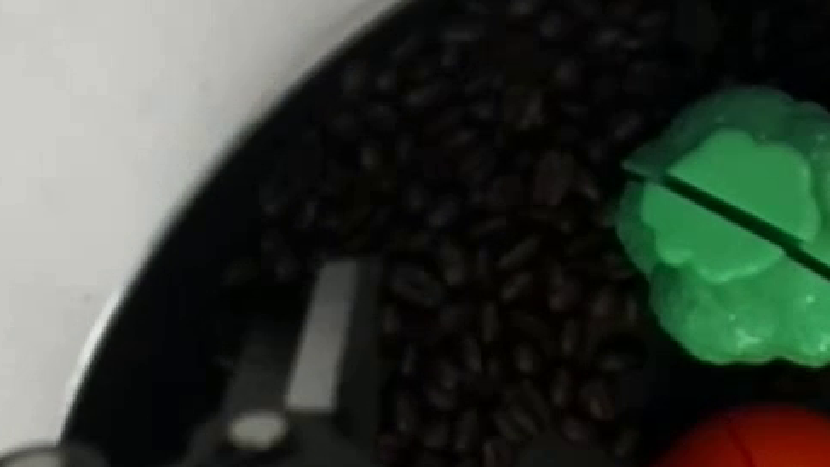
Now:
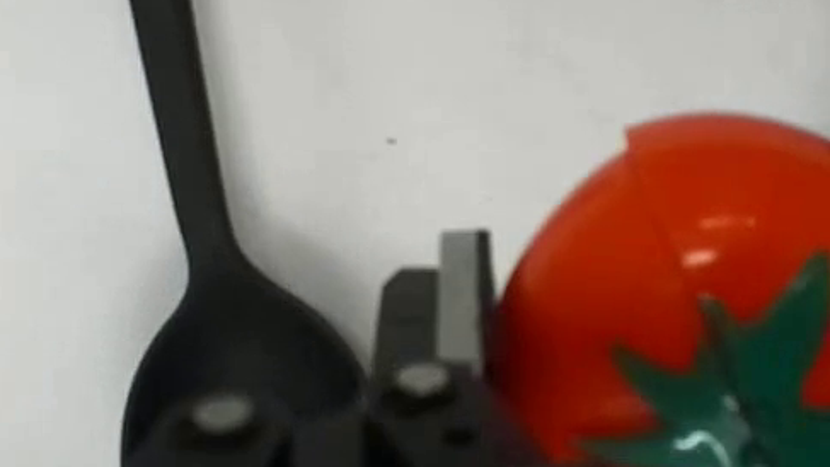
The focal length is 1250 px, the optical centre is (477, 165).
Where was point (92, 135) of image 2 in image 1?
out of view
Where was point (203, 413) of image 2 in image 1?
on the gripper
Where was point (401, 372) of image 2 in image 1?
on the gripper
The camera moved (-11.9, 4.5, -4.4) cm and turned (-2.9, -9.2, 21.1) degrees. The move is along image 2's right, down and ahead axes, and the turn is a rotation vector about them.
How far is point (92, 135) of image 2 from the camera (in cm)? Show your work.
Same point in image 1: out of view, so can't triangulate
Estimated depth ≈ 34.1 cm
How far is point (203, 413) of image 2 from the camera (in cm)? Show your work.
Same point in image 1: it moves with the camera, so can't triangulate
Estimated depth ≈ 11.5 cm
